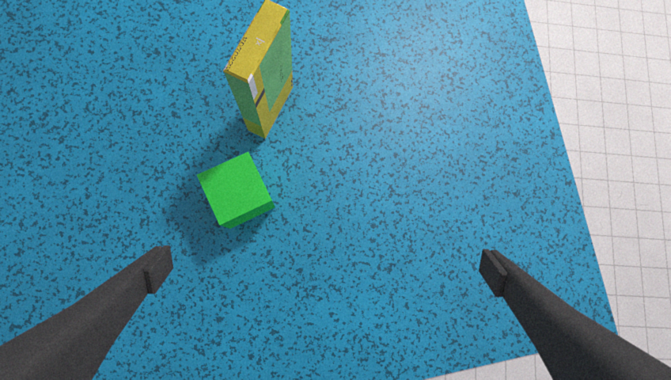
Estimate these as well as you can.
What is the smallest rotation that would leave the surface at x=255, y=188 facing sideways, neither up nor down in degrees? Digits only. 90
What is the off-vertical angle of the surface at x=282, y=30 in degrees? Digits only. 2
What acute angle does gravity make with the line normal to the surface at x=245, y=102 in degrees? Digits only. 90
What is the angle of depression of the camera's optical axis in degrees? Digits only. 79
